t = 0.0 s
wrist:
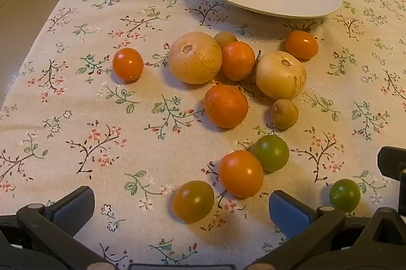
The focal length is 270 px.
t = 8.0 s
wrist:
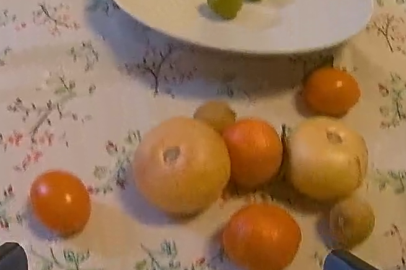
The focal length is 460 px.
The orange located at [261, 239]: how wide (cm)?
3.8
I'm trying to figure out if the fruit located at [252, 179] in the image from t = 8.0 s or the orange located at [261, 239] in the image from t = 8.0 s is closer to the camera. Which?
orange
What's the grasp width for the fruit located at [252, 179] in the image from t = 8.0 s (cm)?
3.0
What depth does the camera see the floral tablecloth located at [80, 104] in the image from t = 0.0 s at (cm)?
25.6
